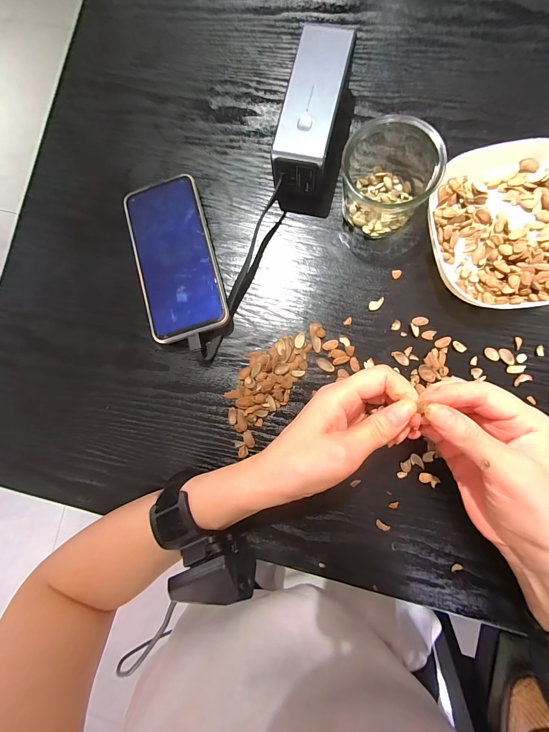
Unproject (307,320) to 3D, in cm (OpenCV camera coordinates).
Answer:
(3.2, -4.5, 29.5)

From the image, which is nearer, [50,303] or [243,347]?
[243,347]

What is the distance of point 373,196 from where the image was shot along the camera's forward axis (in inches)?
11.49

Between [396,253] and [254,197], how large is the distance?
6.02 inches

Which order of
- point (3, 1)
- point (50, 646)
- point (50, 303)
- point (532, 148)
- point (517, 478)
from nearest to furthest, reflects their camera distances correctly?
point (517, 478) → point (50, 646) → point (532, 148) → point (50, 303) → point (3, 1)

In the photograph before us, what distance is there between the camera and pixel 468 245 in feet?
0.934

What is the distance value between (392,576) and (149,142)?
1.585ft

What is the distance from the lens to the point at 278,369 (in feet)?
0.948

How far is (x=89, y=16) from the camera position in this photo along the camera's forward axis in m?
0.341

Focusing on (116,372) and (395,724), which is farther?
(116,372)

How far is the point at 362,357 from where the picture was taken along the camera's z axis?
0.943 ft

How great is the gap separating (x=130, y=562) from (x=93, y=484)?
10.7cm

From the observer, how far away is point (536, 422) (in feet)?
0.637

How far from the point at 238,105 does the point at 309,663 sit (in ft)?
1.697

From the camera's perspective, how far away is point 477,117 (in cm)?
29.9

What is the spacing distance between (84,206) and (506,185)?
42.1 cm

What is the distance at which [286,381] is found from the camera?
28.8 centimetres

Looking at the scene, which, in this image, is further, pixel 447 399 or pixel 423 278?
pixel 423 278

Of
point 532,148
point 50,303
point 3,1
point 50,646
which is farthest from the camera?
point 3,1

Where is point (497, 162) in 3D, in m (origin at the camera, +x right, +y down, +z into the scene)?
(0.206, -0.189, 0.280)

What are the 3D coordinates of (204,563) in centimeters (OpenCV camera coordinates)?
(-5.2, 14.7, 22.6)

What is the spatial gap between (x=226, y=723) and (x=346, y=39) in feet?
1.666

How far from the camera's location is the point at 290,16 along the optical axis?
1.060 feet
